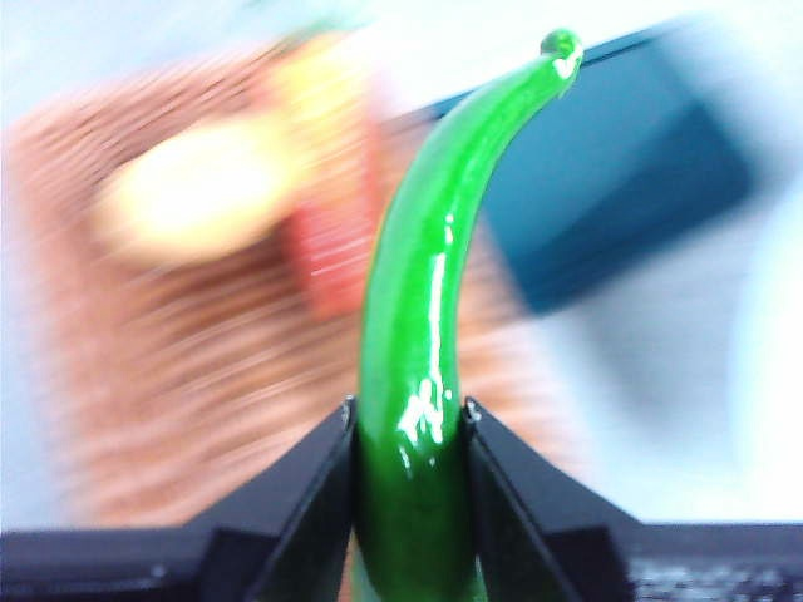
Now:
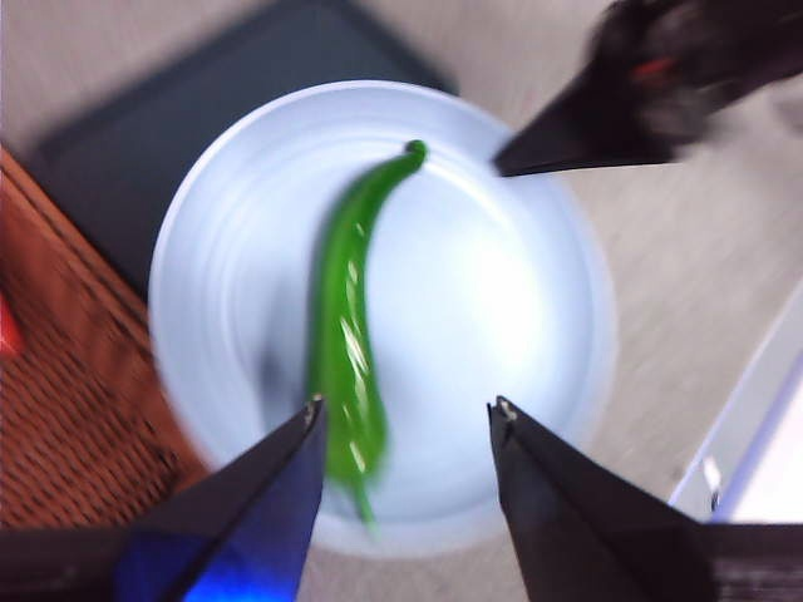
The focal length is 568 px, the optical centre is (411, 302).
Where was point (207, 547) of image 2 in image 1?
on the gripper
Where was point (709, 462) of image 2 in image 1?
out of view
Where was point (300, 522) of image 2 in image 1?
on the gripper
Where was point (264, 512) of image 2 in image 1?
on the gripper
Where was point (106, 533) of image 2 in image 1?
on the gripper
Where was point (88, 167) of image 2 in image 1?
hidden
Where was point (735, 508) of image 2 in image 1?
out of view
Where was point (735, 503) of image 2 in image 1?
out of view
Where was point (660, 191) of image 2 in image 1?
out of view
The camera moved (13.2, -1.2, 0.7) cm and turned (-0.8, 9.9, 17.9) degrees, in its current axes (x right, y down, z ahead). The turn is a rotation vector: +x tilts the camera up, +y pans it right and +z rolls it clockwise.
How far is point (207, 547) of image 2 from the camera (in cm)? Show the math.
In image 1: it moves with the camera, so can't triangulate
Depth ≈ 6.8 cm
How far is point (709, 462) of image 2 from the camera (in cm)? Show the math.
In image 1: out of view, so can't triangulate
Depth ≈ 36.6 cm
